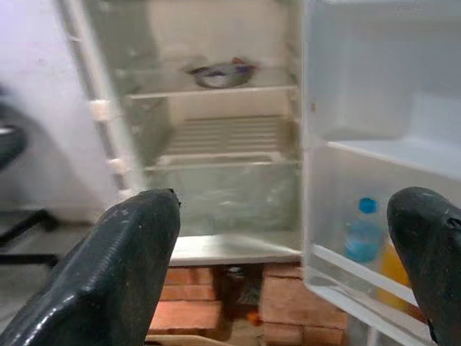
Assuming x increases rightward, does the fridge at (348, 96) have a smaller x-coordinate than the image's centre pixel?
No
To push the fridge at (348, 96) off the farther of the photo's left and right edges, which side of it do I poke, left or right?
Right
